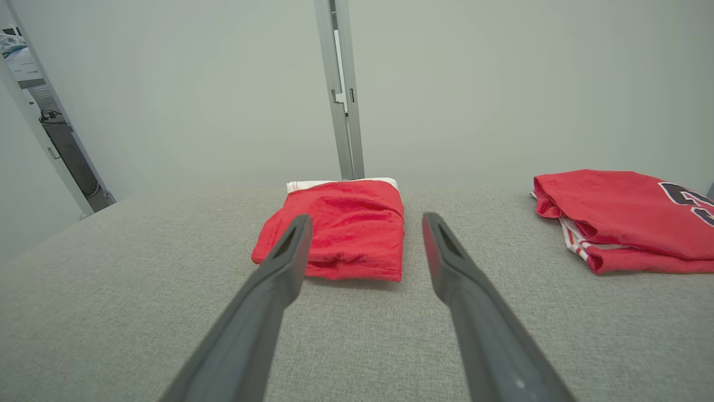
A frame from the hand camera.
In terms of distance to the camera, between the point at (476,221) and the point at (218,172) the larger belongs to the point at (218,172).
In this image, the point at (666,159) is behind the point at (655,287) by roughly 41.1 cm.
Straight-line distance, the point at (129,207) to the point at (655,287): 79.1 cm.
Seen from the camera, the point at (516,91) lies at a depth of 65.3 cm.
